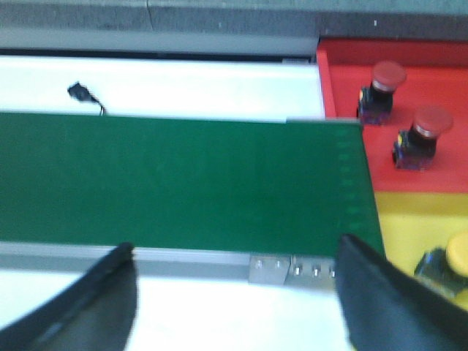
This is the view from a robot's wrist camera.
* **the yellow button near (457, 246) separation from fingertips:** 10 in.
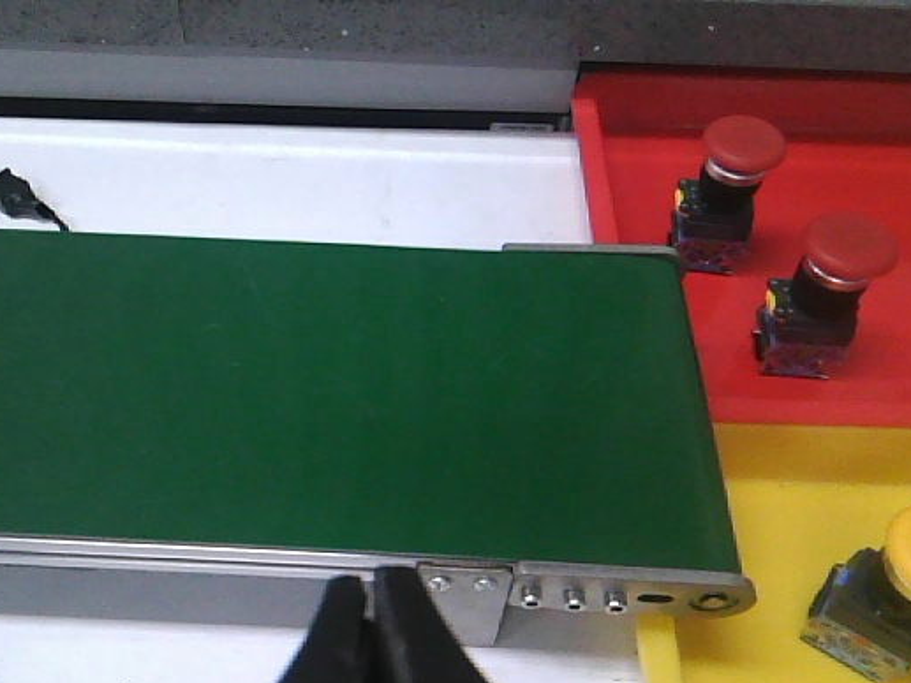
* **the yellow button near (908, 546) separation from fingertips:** 10 in.
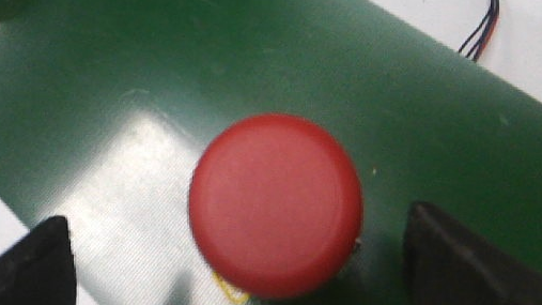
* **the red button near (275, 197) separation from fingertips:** 1 in.
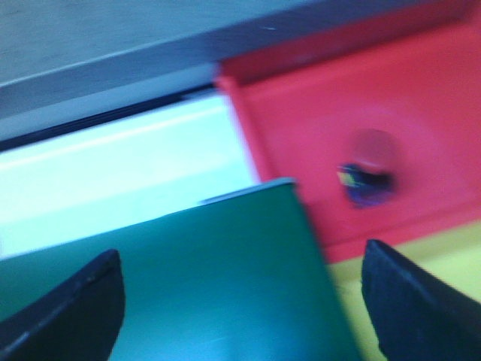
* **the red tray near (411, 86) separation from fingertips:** 14 in.
